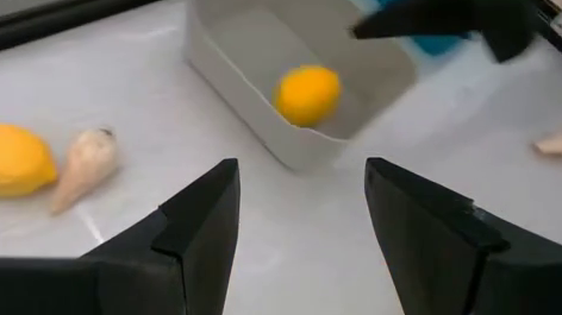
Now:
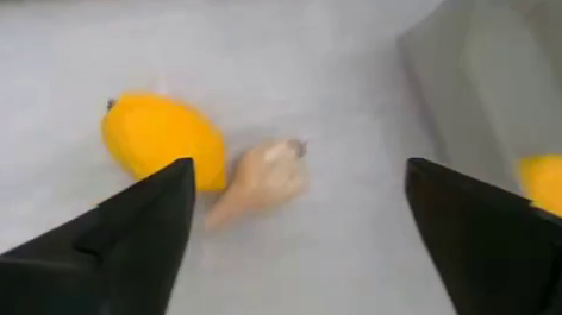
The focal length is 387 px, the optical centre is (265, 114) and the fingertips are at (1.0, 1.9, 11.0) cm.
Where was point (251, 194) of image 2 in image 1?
[77, 172]
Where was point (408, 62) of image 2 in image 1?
[188, 59]
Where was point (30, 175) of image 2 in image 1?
out of view
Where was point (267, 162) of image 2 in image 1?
[80, 143]
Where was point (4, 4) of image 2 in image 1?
out of view
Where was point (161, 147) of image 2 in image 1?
out of view
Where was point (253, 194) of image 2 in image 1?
[77, 172]
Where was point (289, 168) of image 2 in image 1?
[97, 142]
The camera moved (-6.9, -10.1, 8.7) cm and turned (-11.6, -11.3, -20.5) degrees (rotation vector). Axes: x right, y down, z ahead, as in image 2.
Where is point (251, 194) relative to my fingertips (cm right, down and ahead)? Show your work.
Match in image 1: (77, 172)
Lens distortion: small
Without the rotation = (77, 172) rotated by (11.6, 11.3, 20.5) degrees = (168, 41)
Parallax in y = 41 − 194 = -153 px
Pixels from centre = 41 − 114 = -73 px
Depth = (focal length × move down − pixels from centre × move ahead) / parallax = (387 × (-10.1) − (-73) × 8.7) / (-153) = (-3908.7 − (-635.1)) / (-153) = -3273.6 / (-153) = 21.4 cm
Right of the camera = (x − centre x) × depth / focal length = (251 − 265) × 21.4 / 387 = -0.8 cm
Down from the camera = (y − centre y) × depth / focal length = (194 − 114) × 21.4 / 387 = 4.4 cm
From the fingertips = (right, down, depth) − fingertips = (-0.8, 4.4, 21.4) − (1.0, 1.9, 11.0) = (-1.8, 2.5, 10.4) cm
Between the fingers? no
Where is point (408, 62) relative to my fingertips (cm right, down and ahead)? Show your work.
Match in image 1: (188, 59)
Lens distortion: small
Without the rotation = (188, 59) rotated by (11.6, 11.3, 20.5) degrees = (301, -33)
Parallax in x = 301 − 408 = -107 px
Pixels from centre = 301 − 265 = 36 px
Depth = (focal length × move right − pixels from centre × move ahead) / parallax = (387 × (-6.9) − 36 × 8.7) / (-107) = (-2670.3 − 313.2) / (-107) = -2983.5 / (-107) = 27.9 cm
Right of the camera = (x − centre x) × depth / focal length = (408 − 265) × 27.9 / 387 = 10.3 cm
Down from the camera = (y − centre y) × depth / focal length = (62 − 114) × 27.9 / 387 = -3.7 cm
From the fingertips = (right, down, depth) − fingertips = (10.3, -3.7, 27.9) − (1.0, 1.9, 11.0) = (9.3, -5.6, 16.9) cm
Between the fingers? no
